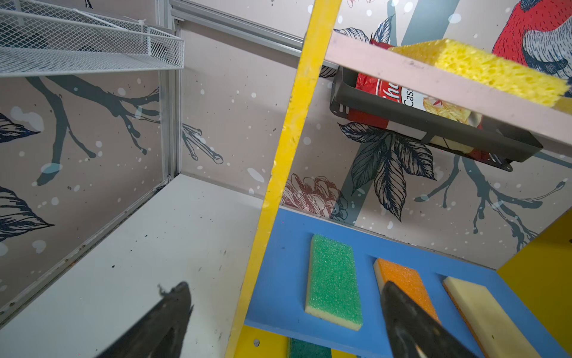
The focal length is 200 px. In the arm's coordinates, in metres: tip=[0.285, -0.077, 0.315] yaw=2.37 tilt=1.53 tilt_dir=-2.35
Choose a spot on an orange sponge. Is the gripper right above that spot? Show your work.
Orange sponge: pixel (404, 276)
Where the gripper would land: below the picture
Offset right in the picture: about 0.236 m
Offset up in the picture: about 0.143 m
Picture right, in the arm's axes = (cos(yaw), sin(yaw)) = (cos(2.37), sin(2.37)) = (-0.717, 0.697)
Picture up, in the arm's axes = (-sin(yaw), cos(yaw)) = (-0.697, -0.717)
Move = offset right * picture right + offset up * picture up = 0.236 * (-0.717, 0.697) + 0.143 * (-0.697, -0.717) = (-0.269, 0.062) m
New position = tip + move = (0.285, -0.077) + (-0.269, 0.062) = (0.016, -0.015) m
Length of the move = sqrt((-0.269)^2 + 0.062^2) = 0.276 m
Lined up (within 0.02 m)? 0.276 >= 0.02, so no
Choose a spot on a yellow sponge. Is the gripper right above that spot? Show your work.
Yellow sponge: pixel (450, 55)
Where the gripper would land: below the picture
Offset right in the picture: about 0.070 m
Offset up in the picture: about 0.075 m
Picture right, in the arm's axes = (cos(yaw), sin(yaw)) = (cos(2.37), sin(2.37)) = (-0.717, 0.697)
Picture up, in the arm's axes = (-sin(yaw), cos(yaw)) = (-0.697, -0.717)
Move = offset right * picture right + offset up * picture up = 0.070 * (-0.717, 0.697) + 0.075 * (-0.697, -0.717) = (-0.102, -0.005) m
New position = tip + move = (0.285, -0.077) + (-0.102, -0.005) = (0.183, -0.082) m
Length of the move = sqrt((-0.102)^2 + (-0.005)^2) = 0.102 m
Lined up (within 0.02 m)? 0.102 >= 0.02, so no
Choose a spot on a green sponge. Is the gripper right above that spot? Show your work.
Green sponge: pixel (332, 295)
Where the gripper would land: below the picture
Offset right in the picture: about 0.107 m
Offset up in the picture: about 0.098 m
Picture right, in the arm's axes = (cos(yaw), sin(yaw)) = (cos(2.37), sin(2.37)) = (-0.717, 0.697)
Picture up, in the arm's axes = (-sin(yaw), cos(yaw)) = (-0.697, -0.717)
Move = offset right * picture right + offset up * picture up = 0.107 * (-0.717, 0.697) + 0.098 * (-0.697, -0.717) = (-0.145, 0.004) m
New position = tip + move = (0.285, -0.077) + (-0.145, 0.004) = (0.140, -0.073) m
Length of the move = sqrt((-0.145)^2 + 0.004^2) = 0.145 m
Lined up (within 0.02 m)? 0.145 >= 0.02, so no
